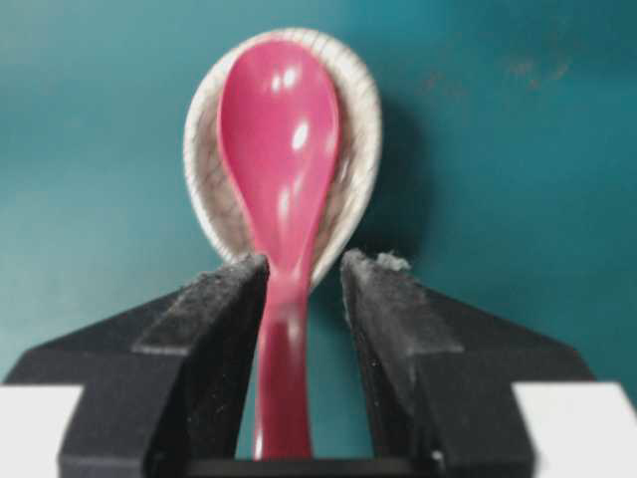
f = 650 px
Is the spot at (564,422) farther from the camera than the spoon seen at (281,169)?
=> nope
